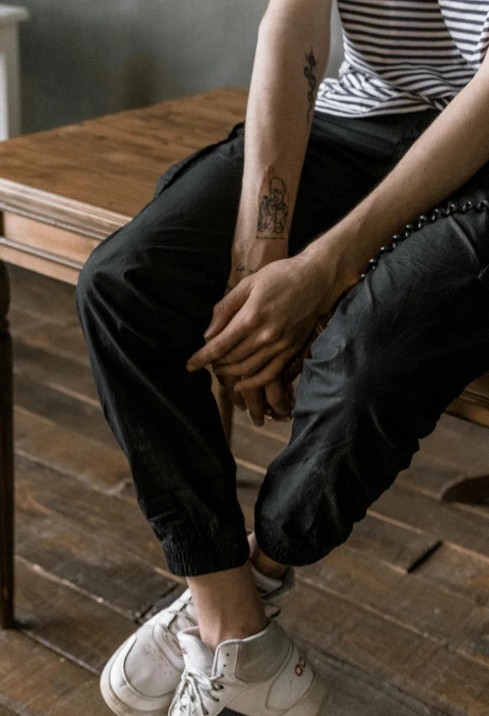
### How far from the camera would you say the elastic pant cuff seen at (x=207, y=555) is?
roughly 5.0 feet

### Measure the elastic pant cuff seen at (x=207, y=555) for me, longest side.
roughly 0.3 feet

